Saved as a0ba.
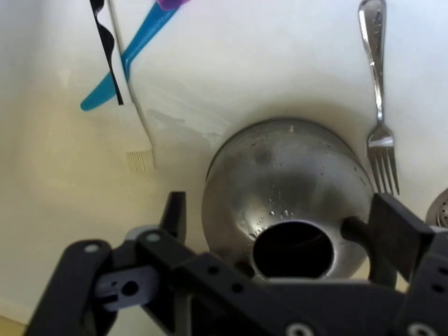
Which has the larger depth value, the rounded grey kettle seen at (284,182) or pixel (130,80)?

In terms of distance to the camera, between the rounded grey kettle seen at (284,182) and pixel (130,80) the larger belongs to pixel (130,80).

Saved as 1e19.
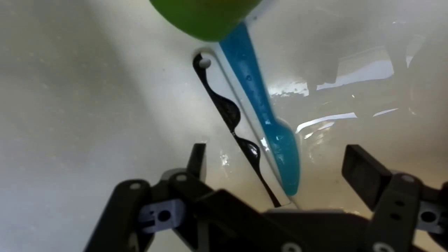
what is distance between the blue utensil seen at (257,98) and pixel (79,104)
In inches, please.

The distance from the blue utensil seen at (257,98) to pixel (79,104) is 6.1 in.

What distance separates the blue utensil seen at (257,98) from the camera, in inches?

The camera's distance to the blue utensil seen at (257,98) comes out to 8.4 in.

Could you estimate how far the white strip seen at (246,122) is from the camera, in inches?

In this image, the depth of the white strip seen at (246,122) is roughly 8.9 in.

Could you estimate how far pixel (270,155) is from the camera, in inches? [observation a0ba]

Pixel (270,155) lies at roughly 12.9 in from the camera.

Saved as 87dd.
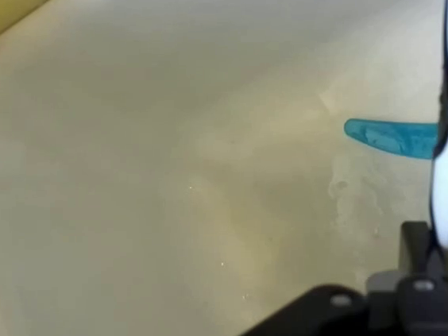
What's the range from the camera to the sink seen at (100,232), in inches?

The distance between the lens and the sink seen at (100,232) is 14.9 in.

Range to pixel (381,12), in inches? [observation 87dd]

Seen from the camera, pixel (381,12) lies at a depth of 13.6 in.

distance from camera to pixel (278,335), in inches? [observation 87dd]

The range from the camera to pixel (278,335) is 4.2 in.

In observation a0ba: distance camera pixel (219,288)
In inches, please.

Pixel (219,288) sits 3.3 in from the camera.

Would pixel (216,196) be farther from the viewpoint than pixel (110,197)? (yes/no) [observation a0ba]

no

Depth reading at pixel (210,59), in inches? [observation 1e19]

Relative to the camera, pixel (210,59) sits at a depth of 8.0 in.

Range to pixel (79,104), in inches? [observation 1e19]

The distance between the lens and pixel (79,104) is 8.9 in.

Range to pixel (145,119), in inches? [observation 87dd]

The scene depth at pixel (145,119) is 15.8 in.

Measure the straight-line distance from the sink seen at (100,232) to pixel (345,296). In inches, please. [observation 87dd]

From the sink seen at (100,232) to pixel (345,296) it is 11.0 in.

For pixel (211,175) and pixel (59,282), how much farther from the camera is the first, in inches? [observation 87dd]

Along the optical axis, pixel (211,175) lies beyond pixel (59,282) by 3.2 in.

